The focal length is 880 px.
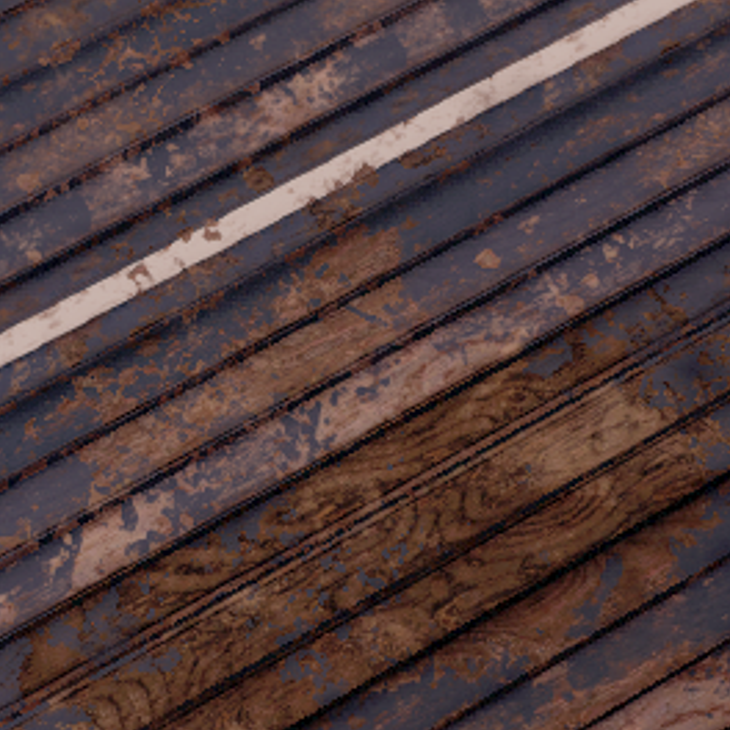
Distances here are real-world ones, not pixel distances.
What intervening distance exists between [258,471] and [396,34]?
157cm

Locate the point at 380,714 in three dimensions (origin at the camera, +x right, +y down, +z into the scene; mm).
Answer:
(32, 1065, 2646)

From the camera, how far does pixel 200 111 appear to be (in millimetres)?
2969

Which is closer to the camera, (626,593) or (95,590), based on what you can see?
(95,590)

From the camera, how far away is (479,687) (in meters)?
2.70

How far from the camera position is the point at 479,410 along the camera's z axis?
9.56ft

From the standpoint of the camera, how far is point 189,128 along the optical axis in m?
2.97

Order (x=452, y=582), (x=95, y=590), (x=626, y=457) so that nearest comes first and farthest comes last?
(x=95, y=590) → (x=452, y=582) → (x=626, y=457)

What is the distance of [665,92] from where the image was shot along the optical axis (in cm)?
325

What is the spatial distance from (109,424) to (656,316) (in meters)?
1.81

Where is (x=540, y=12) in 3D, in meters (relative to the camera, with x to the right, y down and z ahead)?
(0.57, -1.20, 3.26)

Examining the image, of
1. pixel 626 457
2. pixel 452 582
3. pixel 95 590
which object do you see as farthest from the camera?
pixel 626 457

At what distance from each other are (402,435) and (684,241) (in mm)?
1141

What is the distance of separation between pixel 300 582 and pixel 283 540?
14 centimetres

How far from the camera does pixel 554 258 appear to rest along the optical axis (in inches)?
120

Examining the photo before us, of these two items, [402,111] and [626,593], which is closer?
[626,593]

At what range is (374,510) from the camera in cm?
279

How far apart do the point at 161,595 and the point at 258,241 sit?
3.87ft

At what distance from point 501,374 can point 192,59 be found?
1.48m

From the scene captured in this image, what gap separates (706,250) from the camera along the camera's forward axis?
3.14 meters

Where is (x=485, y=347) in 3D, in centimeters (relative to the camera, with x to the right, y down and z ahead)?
(36, -5, 295)

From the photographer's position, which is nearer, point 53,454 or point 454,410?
point 53,454

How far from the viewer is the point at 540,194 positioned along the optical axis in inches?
122
